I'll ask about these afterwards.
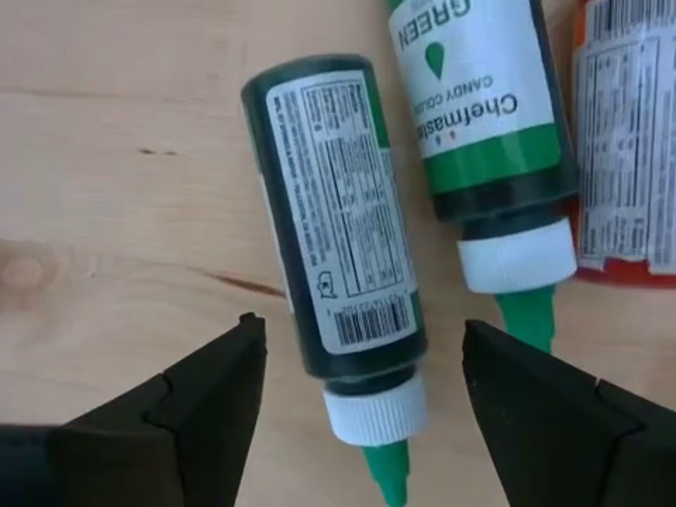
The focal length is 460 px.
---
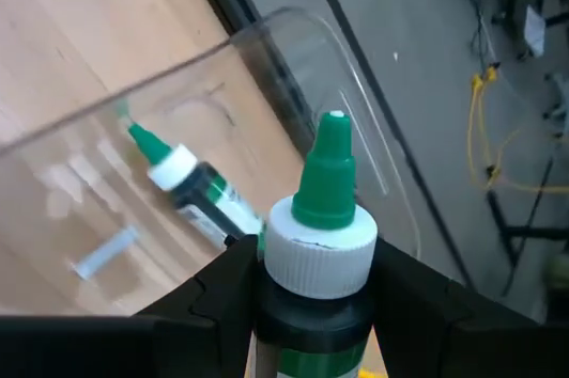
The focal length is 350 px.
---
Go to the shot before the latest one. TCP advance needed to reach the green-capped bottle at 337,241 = 8 millimetres
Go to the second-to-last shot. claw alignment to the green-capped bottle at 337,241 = 6 millimetres to the left; 22 millimetres up
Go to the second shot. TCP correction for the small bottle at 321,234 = 0 millimetres to the right; 19 millimetres up
